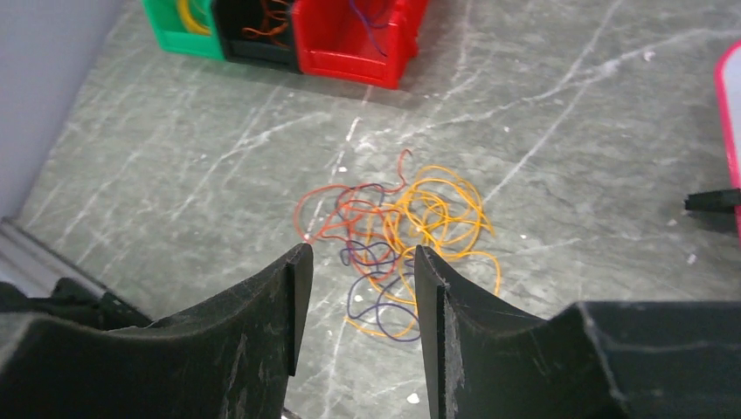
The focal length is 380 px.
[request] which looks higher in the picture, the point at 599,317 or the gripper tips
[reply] the gripper tips
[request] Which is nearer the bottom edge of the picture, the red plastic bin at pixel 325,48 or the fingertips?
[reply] the fingertips
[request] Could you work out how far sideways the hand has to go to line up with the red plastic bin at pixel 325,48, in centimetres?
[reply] 5.7 centimetres left
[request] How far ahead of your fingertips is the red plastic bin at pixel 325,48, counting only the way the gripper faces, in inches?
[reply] 13.7 inches
